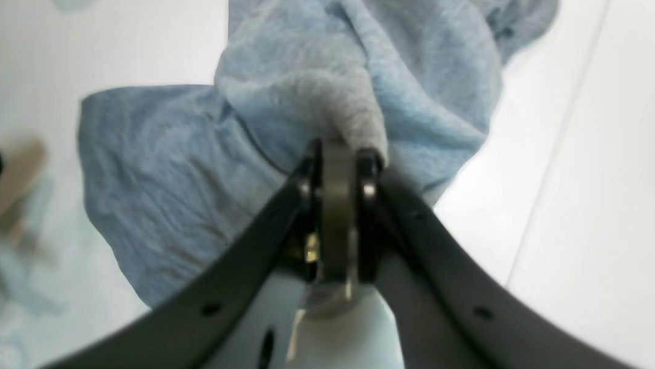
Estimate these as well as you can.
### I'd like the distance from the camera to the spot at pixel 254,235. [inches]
The camera is 3.1in from the spot at pixel 254,235.

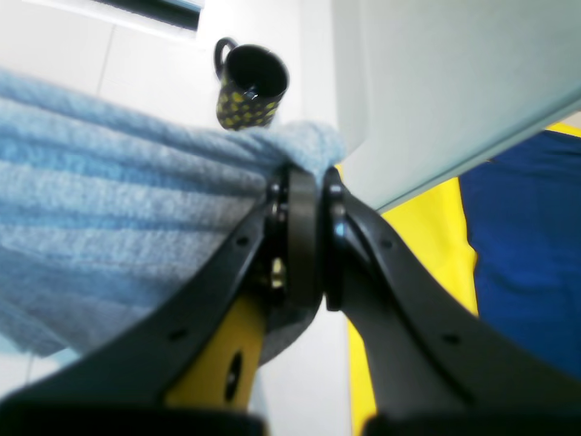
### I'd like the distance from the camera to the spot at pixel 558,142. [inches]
The camera is 28.4in from the spot at pixel 558,142.

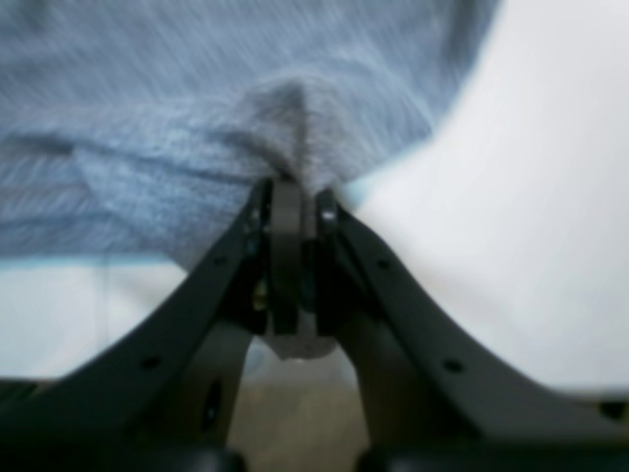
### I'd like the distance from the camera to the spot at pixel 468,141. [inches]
The camera is 7.8in from the spot at pixel 468,141.

